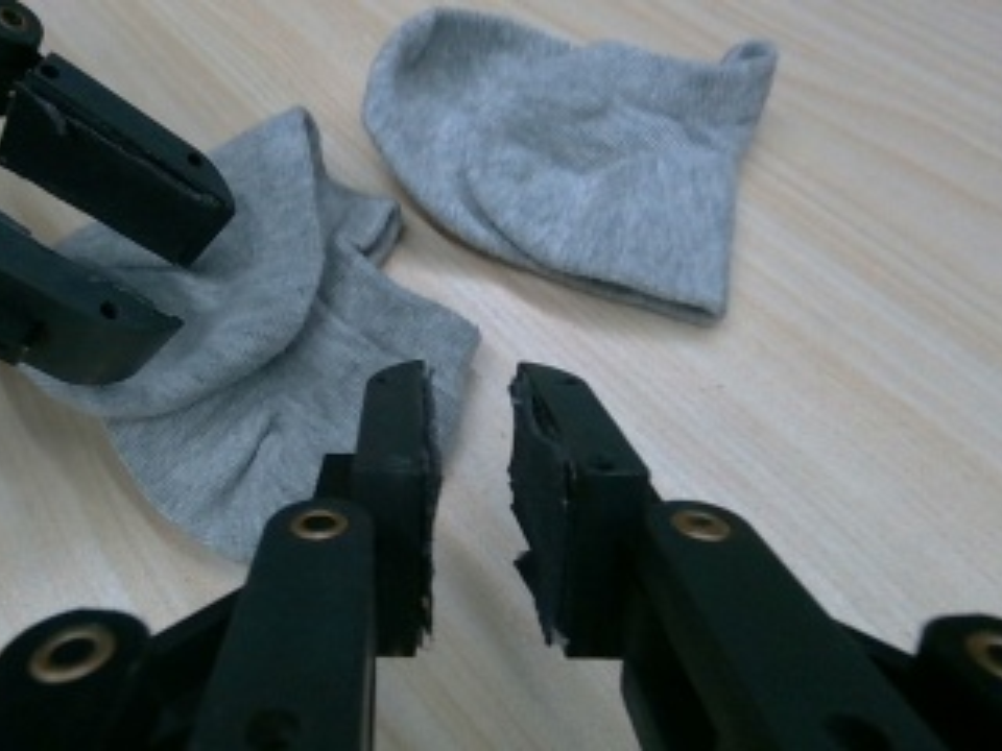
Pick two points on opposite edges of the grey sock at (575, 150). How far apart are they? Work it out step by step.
True span ≈ 8.8 cm
Opposite edges: (364, 107), (735, 183)
Span in the image = sqrt((735 - 364)^2 + (183 - 107)^2) = 379 px
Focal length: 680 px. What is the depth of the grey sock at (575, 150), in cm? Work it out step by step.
Distance from the camera = focal length * true span / span in the image = 680 * 8.8 / 379 = 15.8 cm
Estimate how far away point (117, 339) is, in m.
0.110
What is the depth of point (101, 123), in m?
0.121
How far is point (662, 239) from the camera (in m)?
0.149
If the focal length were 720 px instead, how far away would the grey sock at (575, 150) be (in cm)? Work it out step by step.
Distance from the camera = focal length * true span / span in the image = 720 * 8.8 / 379 = 16.7 cm
